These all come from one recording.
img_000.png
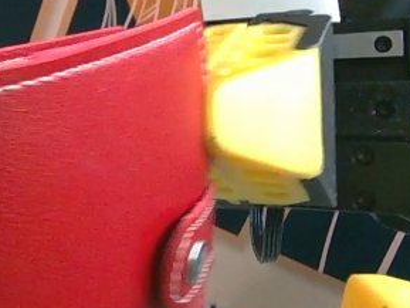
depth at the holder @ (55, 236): 10 cm.
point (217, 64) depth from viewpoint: 14 cm.
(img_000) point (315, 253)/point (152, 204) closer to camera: Point (152, 204).
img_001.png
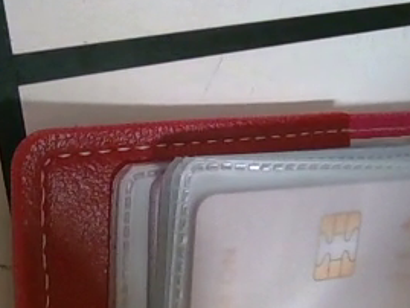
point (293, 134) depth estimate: 10 cm.
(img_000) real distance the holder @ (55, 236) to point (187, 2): 61 cm.
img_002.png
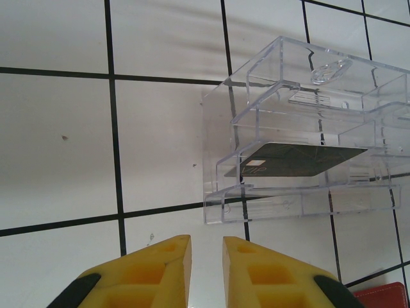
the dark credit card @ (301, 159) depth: 17 cm.
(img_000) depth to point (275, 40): 16 cm.
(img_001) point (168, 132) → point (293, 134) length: 2 cm.
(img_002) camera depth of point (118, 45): 19 cm.
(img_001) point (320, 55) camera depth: 10 cm.
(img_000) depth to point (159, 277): 12 cm.
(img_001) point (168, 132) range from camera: 9 cm.
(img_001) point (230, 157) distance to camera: 9 cm.
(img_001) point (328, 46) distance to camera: 10 cm.
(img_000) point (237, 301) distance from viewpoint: 81 cm.
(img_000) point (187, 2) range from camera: 67 cm.
